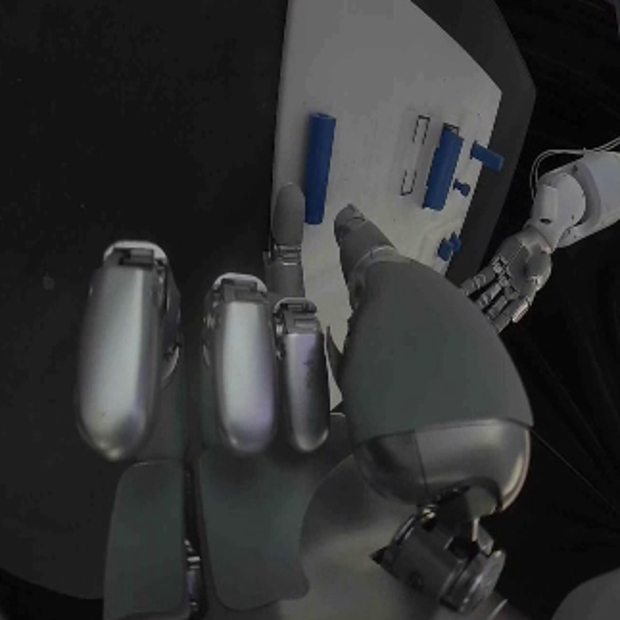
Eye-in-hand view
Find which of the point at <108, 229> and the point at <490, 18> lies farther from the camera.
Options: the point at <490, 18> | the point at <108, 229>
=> the point at <490, 18>
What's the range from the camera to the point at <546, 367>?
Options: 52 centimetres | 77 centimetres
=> 77 centimetres
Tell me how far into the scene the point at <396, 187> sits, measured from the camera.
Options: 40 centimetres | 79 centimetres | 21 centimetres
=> 21 centimetres
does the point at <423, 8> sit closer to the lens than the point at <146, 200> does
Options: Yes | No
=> No
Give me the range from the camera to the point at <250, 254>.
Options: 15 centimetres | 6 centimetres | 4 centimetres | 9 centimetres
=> 15 centimetres
